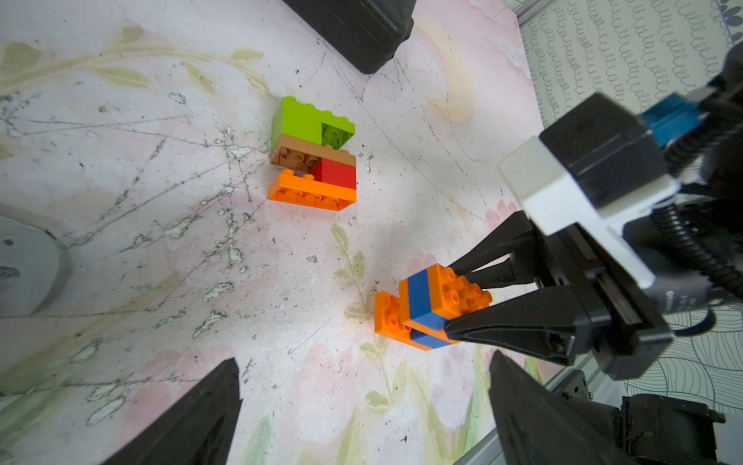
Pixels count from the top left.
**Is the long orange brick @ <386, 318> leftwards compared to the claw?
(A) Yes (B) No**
(B) No

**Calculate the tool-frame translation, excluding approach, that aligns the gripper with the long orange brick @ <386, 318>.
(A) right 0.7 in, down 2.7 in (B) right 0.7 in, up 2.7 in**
(A) right 0.7 in, down 2.7 in

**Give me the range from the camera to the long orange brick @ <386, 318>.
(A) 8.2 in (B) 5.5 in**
(A) 8.2 in

